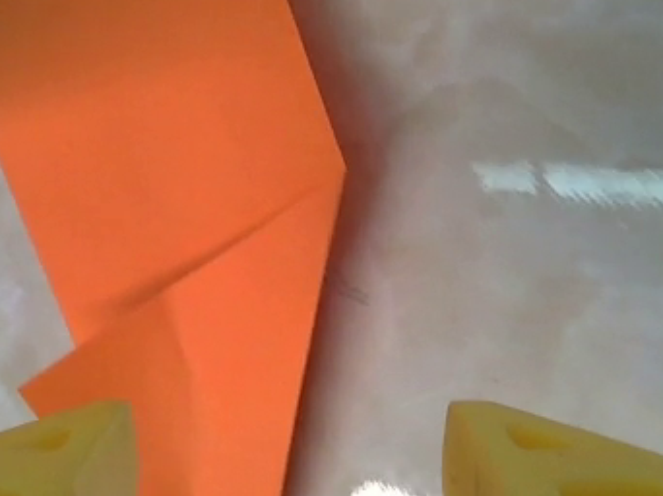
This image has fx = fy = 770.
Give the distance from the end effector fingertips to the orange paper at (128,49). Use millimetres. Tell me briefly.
The gap between the jaw tips and the orange paper at (128,49) is about 116 mm.

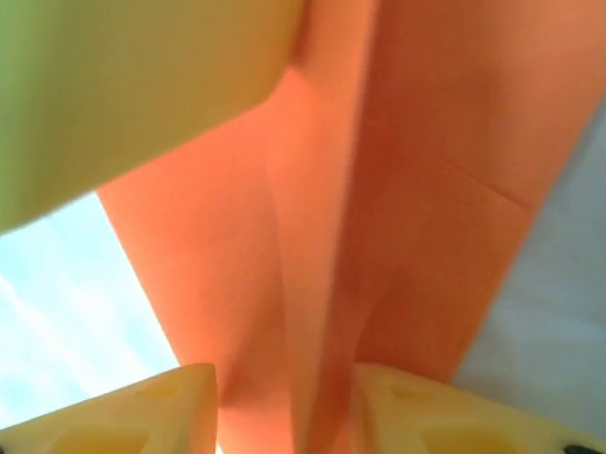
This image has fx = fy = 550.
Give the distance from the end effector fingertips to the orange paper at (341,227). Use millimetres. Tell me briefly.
The gap between the jaw tips and the orange paper at (341,227) is about 31 mm.

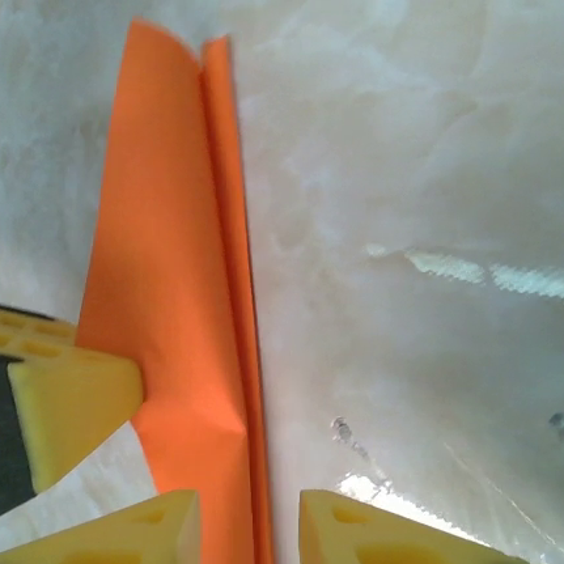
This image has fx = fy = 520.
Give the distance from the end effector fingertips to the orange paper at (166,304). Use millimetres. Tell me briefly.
The gap between the jaw tips and the orange paper at (166,304) is about 75 mm.

